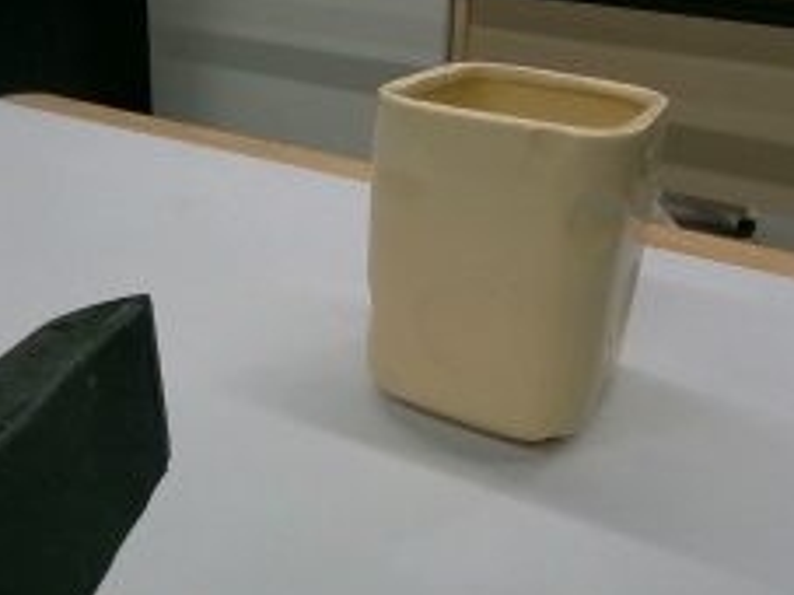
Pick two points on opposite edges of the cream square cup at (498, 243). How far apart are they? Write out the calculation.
True size ≈ 13.0 cm
Opposite edges: (466, 423), (529, 71)
Size in pixels = √((529 − 466)² + (423 − 71)²) = 358 px
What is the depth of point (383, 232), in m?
0.241
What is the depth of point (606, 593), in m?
0.202
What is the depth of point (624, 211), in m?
0.221
